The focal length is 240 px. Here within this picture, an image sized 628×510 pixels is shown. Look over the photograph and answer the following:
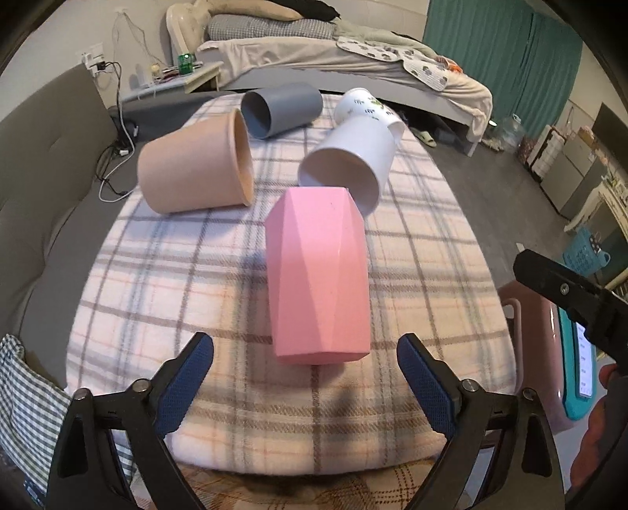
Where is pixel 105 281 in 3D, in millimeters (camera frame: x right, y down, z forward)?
(-177, 12, 160)

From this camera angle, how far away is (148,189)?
0.521 ft

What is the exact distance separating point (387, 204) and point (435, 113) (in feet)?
5.04

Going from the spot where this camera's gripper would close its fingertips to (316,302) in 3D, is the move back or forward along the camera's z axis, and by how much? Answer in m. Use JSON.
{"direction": "back", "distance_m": 0.022}

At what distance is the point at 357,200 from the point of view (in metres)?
0.19

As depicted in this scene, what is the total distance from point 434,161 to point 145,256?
1.58 meters

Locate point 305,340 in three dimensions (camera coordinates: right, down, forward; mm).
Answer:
(0, 32, 104)

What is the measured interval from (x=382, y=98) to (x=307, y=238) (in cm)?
152.6

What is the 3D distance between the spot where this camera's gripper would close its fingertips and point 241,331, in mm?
47

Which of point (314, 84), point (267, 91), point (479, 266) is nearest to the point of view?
point (479, 266)

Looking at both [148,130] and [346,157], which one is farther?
[148,130]

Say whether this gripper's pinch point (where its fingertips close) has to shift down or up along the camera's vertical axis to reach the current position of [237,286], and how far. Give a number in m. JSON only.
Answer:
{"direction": "up", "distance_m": 0.022}

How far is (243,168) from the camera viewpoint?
22.2 centimetres

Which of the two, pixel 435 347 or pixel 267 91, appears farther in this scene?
pixel 267 91

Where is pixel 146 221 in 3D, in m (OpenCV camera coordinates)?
(-0.158, -0.047, 0.199)

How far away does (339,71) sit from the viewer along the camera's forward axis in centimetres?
104.1

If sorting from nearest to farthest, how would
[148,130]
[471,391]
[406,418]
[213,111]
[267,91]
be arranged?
1. [471,391]
2. [406,418]
3. [267,91]
4. [213,111]
5. [148,130]

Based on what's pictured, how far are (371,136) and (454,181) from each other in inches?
52.95

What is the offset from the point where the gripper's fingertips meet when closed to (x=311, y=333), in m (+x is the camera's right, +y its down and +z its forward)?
(0.003, -0.006, -0.026)

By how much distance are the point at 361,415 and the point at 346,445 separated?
2.2cm

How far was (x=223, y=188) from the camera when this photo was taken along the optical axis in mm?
168

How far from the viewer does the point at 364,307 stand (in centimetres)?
11.9

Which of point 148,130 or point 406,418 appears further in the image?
point 148,130

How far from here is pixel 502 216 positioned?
105.8 cm

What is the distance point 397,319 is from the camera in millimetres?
162

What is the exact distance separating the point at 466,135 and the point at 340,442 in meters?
1.94

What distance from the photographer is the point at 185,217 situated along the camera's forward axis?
0.20 meters
